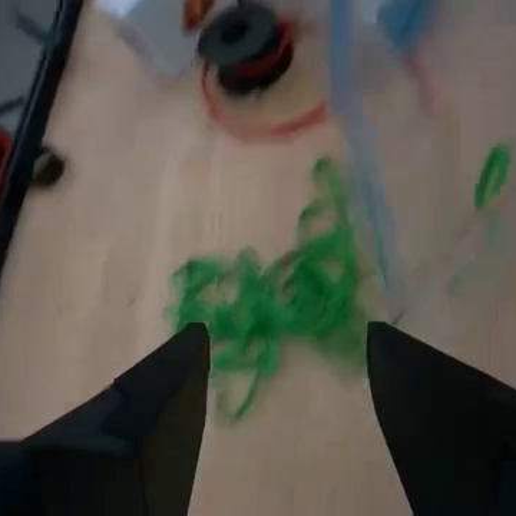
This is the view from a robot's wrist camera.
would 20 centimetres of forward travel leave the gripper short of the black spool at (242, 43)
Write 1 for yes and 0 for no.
1

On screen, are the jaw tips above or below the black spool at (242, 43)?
below

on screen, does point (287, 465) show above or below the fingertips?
below

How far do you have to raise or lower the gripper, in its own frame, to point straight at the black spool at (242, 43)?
8.9 centimetres up

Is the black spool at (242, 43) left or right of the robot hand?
left

